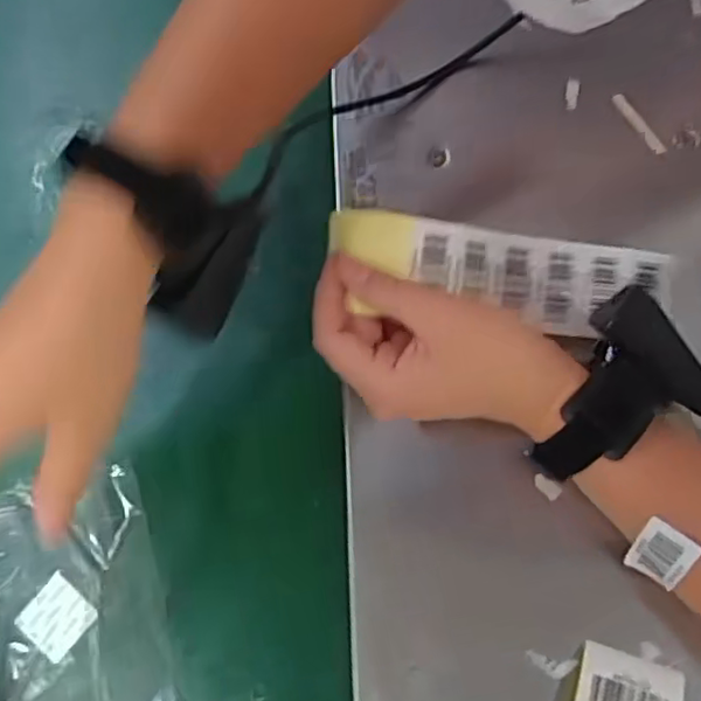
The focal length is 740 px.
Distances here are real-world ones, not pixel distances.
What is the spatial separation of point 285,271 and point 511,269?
0.136 m

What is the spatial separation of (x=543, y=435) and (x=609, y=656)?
0.406 ft

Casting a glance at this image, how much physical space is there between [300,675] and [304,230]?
0.260m

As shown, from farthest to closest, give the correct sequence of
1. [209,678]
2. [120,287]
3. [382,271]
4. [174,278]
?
[209,678] > [382,271] > [174,278] > [120,287]

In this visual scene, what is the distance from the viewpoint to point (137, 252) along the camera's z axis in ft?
0.954

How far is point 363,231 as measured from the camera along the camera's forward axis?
1.217 ft

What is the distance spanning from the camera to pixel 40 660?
420 millimetres

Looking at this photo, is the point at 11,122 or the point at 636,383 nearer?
the point at 636,383

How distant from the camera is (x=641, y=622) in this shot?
39.0 centimetres

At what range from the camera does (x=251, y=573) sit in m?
0.428

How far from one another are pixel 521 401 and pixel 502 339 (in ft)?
0.102

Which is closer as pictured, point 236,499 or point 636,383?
point 636,383

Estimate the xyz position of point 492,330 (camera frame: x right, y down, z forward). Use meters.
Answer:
(0.069, -0.010, 0.357)

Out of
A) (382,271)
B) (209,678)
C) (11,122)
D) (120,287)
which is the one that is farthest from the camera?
(11,122)

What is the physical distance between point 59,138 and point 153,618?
32.1 cm

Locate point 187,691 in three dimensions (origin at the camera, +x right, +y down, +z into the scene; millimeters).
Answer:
(-91, 190, 410)

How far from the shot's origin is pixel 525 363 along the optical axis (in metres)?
0.354

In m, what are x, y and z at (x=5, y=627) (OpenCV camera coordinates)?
(-0.198, 0.159, 0.422)

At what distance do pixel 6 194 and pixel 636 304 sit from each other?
16.25 inches

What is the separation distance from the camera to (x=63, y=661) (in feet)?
1.374

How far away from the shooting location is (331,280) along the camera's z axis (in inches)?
14.45

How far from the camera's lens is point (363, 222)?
37.1 cm

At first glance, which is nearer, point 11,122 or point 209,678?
point 209,678
